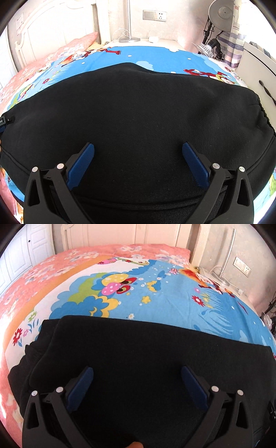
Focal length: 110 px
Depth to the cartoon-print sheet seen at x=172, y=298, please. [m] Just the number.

0.213

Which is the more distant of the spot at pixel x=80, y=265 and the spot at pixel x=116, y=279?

spot at pixel x=80, y=265

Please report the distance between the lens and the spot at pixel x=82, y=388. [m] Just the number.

0.076

